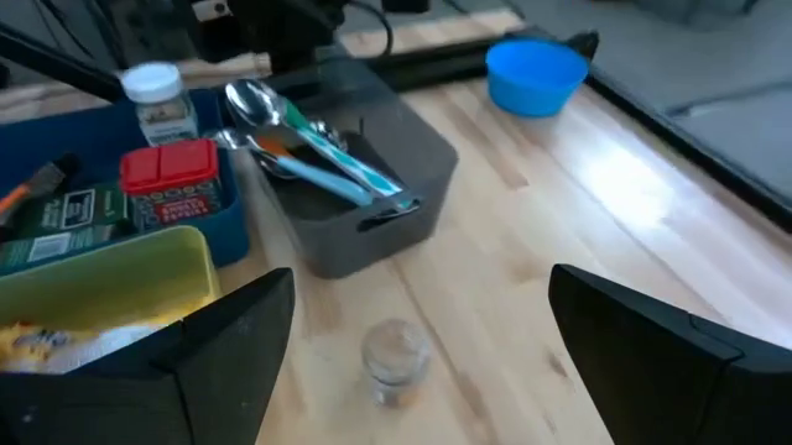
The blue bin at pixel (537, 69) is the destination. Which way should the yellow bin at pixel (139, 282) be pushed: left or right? right
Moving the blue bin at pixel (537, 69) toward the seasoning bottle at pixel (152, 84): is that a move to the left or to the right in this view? left
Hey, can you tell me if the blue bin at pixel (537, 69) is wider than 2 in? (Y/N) Y.
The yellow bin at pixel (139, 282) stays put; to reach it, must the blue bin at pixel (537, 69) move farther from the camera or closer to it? closer
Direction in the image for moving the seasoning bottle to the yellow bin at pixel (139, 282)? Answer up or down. down
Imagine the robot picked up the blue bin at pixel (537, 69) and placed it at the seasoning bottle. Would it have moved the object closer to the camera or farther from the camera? closer
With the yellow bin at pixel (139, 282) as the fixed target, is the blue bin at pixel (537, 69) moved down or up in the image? down
